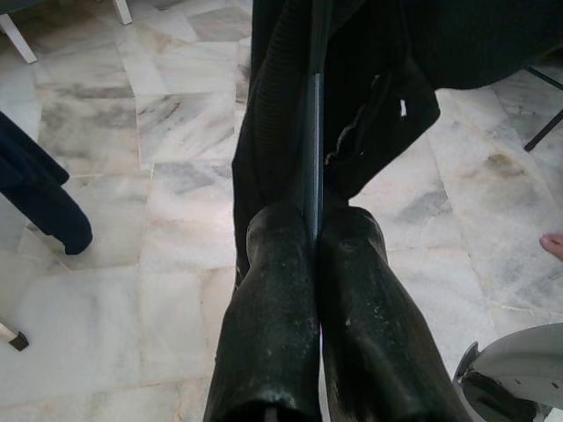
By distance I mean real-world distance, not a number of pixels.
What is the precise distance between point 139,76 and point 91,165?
41.0 cm

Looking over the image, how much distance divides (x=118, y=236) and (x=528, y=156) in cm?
124.1

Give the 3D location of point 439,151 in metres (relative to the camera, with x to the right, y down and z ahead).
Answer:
(0.489, -0.192, 1.103)

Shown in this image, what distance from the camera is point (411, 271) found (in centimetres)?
88.6

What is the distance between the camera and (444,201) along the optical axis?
1002mm

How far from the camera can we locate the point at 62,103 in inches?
46.00

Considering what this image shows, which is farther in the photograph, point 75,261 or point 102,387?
point 75,261

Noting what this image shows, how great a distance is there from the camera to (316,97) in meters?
0.102

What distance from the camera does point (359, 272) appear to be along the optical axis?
0.066 m

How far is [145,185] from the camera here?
996mm

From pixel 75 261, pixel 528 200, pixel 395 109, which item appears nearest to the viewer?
pixel 395 109

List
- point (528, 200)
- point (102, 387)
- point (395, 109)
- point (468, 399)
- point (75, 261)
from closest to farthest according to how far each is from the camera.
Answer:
point (395, 109)
point (468, 399)
point (102, 387)
point (75, 261)
point (528, 200)

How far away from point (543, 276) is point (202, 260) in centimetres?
86.1

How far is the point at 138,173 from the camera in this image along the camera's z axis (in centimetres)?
101.8

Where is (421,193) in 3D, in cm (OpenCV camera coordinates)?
(39.8, -5.5, 101.5)

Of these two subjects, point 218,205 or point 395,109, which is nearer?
point 395,109

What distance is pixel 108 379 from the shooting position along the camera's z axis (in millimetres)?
744

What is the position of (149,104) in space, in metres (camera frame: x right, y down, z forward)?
(-0.449, -0.364, 1.173)

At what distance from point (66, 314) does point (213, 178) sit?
0.496 m

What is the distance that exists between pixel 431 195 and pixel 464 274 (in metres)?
0.243

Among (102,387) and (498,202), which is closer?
(102,387)

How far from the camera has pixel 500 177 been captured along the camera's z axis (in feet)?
3.469

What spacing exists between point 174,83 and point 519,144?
3.836ft
